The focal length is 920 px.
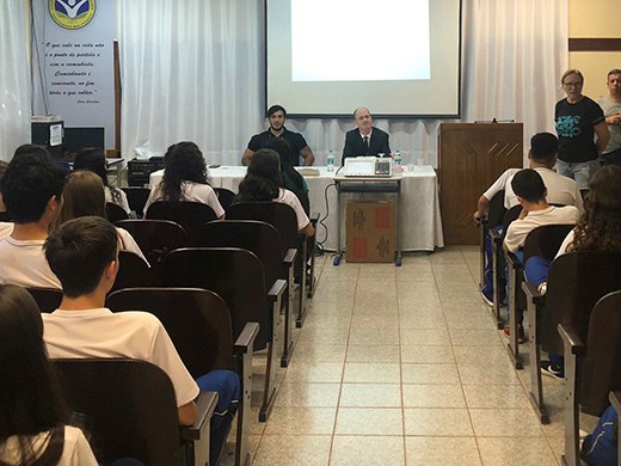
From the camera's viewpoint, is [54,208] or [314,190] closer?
[54,208]

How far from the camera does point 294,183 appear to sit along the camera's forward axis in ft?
21.8

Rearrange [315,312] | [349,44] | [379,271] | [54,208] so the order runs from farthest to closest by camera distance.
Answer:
[349,44]
[379,271]
[315,312]
[54,208]

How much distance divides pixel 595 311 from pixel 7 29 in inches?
276

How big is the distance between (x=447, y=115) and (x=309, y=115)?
136 centimetres

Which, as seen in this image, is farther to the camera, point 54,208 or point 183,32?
point 183,32

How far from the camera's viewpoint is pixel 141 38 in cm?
931

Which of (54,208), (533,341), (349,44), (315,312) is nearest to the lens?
(54,208)

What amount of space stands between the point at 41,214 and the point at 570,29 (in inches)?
276

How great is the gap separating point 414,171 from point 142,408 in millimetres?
6003

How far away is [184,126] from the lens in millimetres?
9467

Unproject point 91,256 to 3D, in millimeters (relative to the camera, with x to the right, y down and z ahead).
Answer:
(-558, 59, 2389)

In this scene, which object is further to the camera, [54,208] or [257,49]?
[257,49]

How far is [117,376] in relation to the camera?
2.15 m

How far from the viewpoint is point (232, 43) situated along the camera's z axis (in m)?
9.35

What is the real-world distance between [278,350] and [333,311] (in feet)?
3.49

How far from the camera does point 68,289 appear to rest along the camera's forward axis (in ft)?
7.83

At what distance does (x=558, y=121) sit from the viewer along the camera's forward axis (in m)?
7.10

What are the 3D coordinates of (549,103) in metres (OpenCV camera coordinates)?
(2.40, -1.30, 9.10)

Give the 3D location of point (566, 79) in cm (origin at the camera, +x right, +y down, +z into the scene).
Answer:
(198, -119, 700)

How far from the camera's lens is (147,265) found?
3530 mm

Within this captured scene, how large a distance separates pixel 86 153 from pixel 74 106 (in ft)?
14.6

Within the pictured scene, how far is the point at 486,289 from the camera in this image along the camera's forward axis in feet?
19.9
